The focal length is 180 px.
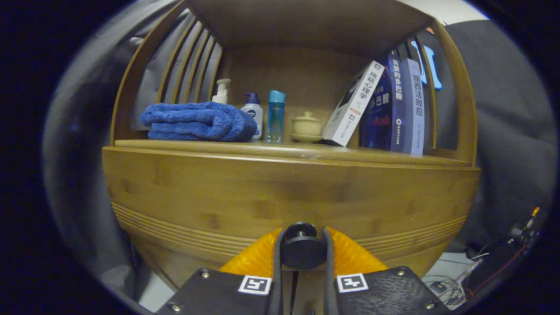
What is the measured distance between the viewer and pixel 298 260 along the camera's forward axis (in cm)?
11.7

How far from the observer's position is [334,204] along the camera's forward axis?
0.149 m

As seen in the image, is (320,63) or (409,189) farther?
(320,63)

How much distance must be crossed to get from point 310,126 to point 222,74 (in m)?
0.367

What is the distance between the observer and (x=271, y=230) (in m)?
0.152

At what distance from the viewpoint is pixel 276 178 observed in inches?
5.83

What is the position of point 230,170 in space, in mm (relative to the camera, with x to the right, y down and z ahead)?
(-43, 13, 149)

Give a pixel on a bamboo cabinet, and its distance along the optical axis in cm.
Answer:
(290,189), 14.8 cm

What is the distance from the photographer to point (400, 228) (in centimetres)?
14.8

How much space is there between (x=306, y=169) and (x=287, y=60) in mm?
499

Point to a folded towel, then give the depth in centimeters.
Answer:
(198,121), 21.7 centimeters

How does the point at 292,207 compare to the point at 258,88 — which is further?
the point at 258,88

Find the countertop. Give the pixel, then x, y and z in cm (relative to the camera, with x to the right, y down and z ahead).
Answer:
(280,151), at (0.0, -0.7, 15.5)

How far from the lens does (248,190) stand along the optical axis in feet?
0.492

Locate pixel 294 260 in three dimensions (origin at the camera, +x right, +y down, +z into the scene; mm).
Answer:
(8, 93, 117)

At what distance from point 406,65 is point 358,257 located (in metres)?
0.427

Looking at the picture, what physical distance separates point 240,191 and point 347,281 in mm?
117

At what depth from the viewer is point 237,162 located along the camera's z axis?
14.9 centimetres

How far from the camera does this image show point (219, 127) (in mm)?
219

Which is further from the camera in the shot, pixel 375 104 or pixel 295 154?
pixel 375 104
